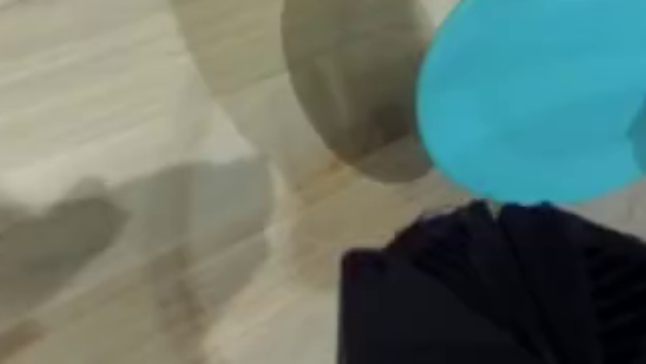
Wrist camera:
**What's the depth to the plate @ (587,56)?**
0.250 meters

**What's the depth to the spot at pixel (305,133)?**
0.301 meters

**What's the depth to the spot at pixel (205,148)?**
0.269 meters

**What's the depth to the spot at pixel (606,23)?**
0.242 meters

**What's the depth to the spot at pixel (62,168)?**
0.234 meters

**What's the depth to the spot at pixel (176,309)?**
0.267 meters

